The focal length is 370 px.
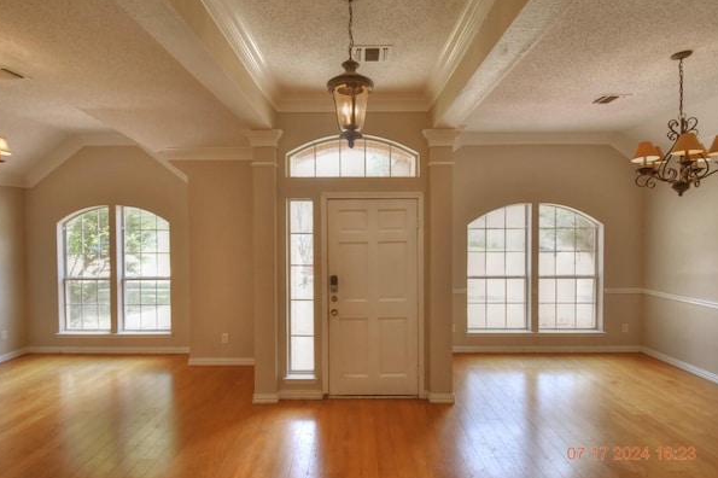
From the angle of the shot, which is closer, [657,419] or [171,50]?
[171,50]

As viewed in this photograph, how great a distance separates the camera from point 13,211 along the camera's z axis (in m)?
4.88

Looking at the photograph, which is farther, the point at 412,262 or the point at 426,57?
the point at 412,262

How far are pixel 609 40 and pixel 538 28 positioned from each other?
3.45 feet

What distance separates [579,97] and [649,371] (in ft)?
11.0

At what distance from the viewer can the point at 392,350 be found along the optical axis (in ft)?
12.3

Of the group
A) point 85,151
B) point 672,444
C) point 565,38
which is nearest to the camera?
point 565,38

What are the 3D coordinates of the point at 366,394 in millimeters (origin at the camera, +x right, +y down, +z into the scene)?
(68, 1564, 3735)

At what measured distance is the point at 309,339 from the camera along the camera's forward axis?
3791 mm

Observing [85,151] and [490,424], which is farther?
[85,151]

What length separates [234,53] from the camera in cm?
244

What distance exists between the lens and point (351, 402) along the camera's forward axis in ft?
11.9

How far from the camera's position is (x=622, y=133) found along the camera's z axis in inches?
195

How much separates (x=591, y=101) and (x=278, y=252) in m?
3.54

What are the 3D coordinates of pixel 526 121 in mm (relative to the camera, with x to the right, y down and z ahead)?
(2003, -1410, 4424)

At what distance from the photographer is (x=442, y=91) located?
3158 mm

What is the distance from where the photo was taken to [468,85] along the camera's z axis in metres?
2.55

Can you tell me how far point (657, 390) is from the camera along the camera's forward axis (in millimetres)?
3963

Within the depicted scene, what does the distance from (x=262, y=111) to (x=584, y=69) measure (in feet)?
8.74

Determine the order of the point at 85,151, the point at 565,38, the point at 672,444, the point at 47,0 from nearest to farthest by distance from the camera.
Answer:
the point at 47,0 → the point at 565,38 → the point at 672,444 → the point at 85,151

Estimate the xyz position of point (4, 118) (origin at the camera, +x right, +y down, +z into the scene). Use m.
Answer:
(-3.74, -1.27, 3.73)

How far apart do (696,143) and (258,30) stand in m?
3.19

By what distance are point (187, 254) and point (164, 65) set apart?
293 cm
